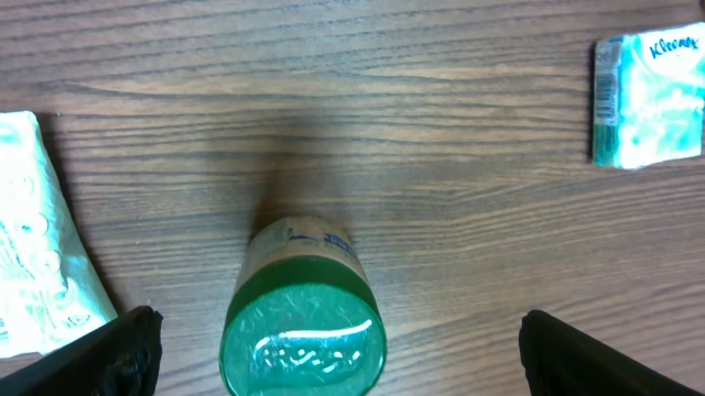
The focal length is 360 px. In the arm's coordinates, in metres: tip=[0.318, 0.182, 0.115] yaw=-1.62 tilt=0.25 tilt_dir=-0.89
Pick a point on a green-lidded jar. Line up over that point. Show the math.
Green-lidded jar: pixel (304, 337)
Spot straight below the gripper: (311, 203)
Offset right in the image ≈ -0.011 m
Offset up in the image ≈ -0.028 m
Image right, in the arm's axes = (cos(yaw), sin(yaw)) = (cos(-1.62), sin(-1.62)) = (-0.049, -0.999)
Image up, in the arm's axes = (-sin(yaw), cos(yaw)) = (0.999, -0.049)
Move = offset right · image right + offset up · image up = -0.011 · (-0.049, -0.999) + (-0.028) · (0.999, -0.049) = (-0.027, 0.012) m
Goal = tip + move = (0.318, 0.182) + (-0.027, 0.012) = (0.291, 0.194) m
Length of the move = √((-0.027)² + 0.012²) = 0.030 m
Lined up before the move (within 0.02 m)? 0.030 ≥ 0.02, so no
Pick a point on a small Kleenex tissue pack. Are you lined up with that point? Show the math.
Small Kleenex tissue pack: pixel (650, 64)
Spot straight below the gripper: (311, 203)
Offset right in the image ≈ 0.182 m
Offset up in the image ≈ 0.077 m
Image right, in the arm's axes = (cos(yaw), sin(yaw)) = (cos(-1.62), sin(-1.62)) = (-0.049, -0.999)
Image up, in the arm's axes = (-sin(yaw), cos(yaw)) = (0.999, -0.049)
Move = offset right · image right + offset up · image up = 0.182 · (-0.049, -0.999) + 0.077 · (0.999, -0.049) = (0.068, -0.186) m
Goal = tip + move = (0.318, 0.182) + (0.068, -0.186) = (0.386, -0.004) m
Length of the move = √(0.068² + (-0.186)²) = 0.198 m
Lined up (within 0.02 m)? 0.198 ≥ 0.02, so no
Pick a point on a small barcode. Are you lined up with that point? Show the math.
Small barcode: pixel (606, 80)
Spot straight below the gripper: (311, 203)
Offset right in the image ≈ 0.170 m
Offset up in the image ≈ 0.069 m
Image right, in the arm's axes = (cos(yaw), sin(yaw)) = (cos(-1.62), sin(-1.62)) = (-0.049, -0.999)
Image up, in the arm's axes = (-sin(yaw), cos(yaw)) = (0.999, -0.049)
Move = offset right · image right + offset up · image up = 0.170 · (-0.049, -0.999) + 0.069 · (0.999, -0.049) = (0.061, -0.173) m
Goal = tip + move = (0.318, 0.182) + (0.061, -0.173) = (0.379, 0.009) m
Length of the move = √(0.061² + (-0.173)²) = 0.183 m
Lined up (within 0.02 m)? 0.183 ≥ 0.02, so no
